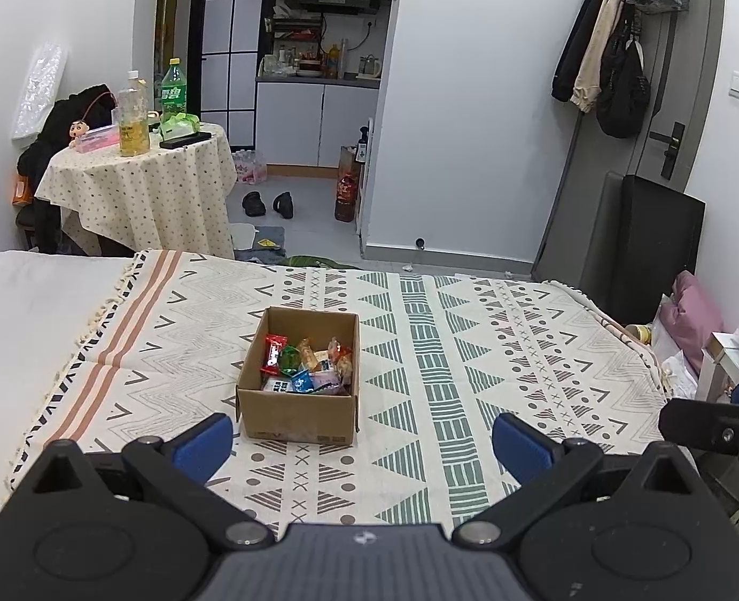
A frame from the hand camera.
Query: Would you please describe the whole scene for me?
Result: A black gripper with blue pads faces an open cardboard box holding colourful wrapped packets, set on a patterned cloth. Behind it are a small round table with bottles on it, a pair of dark shoes on the floor and a kitchen area. On the right, clothes and a black bag hang by a grey door.
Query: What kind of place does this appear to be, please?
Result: A room in a home
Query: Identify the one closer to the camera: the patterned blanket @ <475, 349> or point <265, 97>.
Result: patterned blanket @ <475, 349>
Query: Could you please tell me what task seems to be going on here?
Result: The gripper seems to be getting ready to handle the box of small packets or something inside it.
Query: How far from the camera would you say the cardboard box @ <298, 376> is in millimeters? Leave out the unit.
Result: 573
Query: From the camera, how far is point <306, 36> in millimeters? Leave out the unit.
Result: 2679
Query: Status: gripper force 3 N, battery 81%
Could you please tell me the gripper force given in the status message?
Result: 3 N
